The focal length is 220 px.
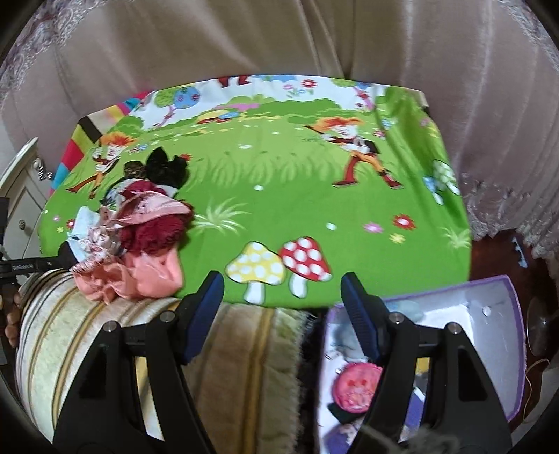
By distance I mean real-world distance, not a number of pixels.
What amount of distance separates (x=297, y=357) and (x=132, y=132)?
27.60 inches

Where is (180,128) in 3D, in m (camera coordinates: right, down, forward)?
(-0.264, -0.231, 0.478)

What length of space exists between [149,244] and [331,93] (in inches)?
23.25

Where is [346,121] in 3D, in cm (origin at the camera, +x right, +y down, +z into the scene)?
(15.0, -22.8, 45.4)

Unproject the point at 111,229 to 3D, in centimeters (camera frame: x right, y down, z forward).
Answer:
(-20.1, 1.3, 19.3)

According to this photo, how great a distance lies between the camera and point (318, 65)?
0.514 m

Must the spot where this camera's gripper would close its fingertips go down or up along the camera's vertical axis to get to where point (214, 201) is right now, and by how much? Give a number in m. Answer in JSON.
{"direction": "up", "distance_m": 0.060}

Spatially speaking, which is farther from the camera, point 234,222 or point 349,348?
point 234,222

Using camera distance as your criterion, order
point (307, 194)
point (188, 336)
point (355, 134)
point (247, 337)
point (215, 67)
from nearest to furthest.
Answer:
point (188, 336), point (247, 337), point (307, 194), point (355, 134), point (215, 67)

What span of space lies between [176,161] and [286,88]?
1.390 ft

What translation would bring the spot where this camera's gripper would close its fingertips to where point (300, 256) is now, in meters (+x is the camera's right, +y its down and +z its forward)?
(0.020, 0.007, 0.109)

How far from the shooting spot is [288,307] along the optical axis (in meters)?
0.204

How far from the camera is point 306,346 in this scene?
181 mm

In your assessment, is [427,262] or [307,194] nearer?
[427,262]

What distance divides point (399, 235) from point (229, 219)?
222 mm

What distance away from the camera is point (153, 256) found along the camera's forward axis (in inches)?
8.24

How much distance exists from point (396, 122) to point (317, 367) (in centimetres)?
47.5

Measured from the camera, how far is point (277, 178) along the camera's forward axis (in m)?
0.323

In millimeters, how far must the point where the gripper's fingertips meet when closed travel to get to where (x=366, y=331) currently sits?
66

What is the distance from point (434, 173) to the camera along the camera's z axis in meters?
0.291

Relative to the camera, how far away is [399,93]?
1.235 ft

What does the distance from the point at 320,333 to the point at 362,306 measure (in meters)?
0.131

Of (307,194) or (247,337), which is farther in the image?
(307,194)

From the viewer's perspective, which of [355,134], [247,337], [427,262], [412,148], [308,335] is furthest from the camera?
[355,134]

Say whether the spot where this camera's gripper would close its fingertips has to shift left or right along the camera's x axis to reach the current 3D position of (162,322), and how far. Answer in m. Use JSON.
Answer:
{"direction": "left", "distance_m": 0.048}

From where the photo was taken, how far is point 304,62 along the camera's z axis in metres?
0.507

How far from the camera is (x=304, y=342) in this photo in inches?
7.25
